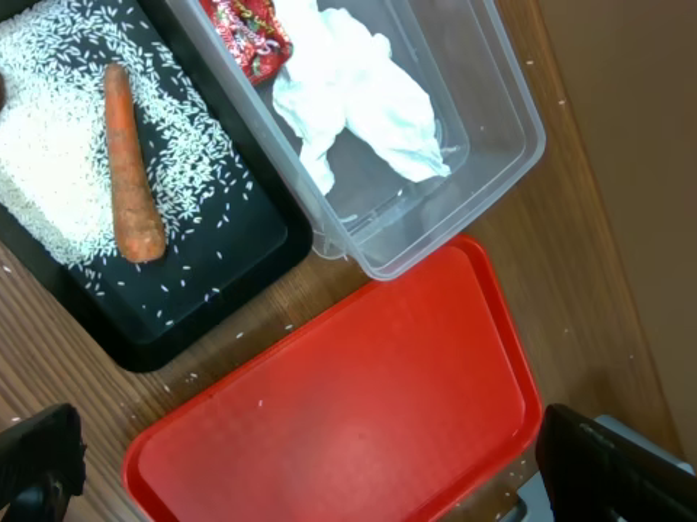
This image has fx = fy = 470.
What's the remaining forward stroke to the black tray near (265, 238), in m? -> About 0.310 metres along the axis.
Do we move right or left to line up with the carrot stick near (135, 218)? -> That's left.
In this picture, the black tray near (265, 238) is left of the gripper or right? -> Should be left.
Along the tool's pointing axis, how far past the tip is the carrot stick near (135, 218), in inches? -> Something like 9.9 inches.
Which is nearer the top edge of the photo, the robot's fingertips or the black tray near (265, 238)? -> The black tray near (265, 238) is closer to the top edge than the robot's fingertips.
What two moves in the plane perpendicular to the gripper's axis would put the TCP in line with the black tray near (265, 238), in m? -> Move 0.043 metres left and 0.091 metres down.
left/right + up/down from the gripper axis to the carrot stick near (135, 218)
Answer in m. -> Go 0.130 metres left and 0.049 metres down.
